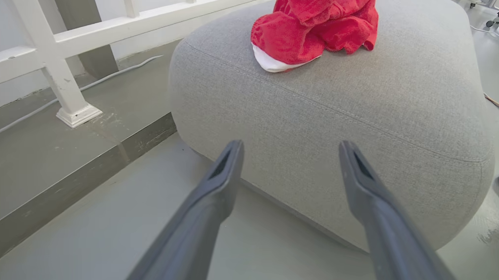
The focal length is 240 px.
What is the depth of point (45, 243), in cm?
41.8
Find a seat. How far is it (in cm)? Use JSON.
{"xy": [361, 108], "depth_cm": 31.4}
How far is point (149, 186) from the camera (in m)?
0.540
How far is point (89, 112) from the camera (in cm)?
56.3
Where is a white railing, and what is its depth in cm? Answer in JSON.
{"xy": [43, 50], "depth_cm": 43.9}
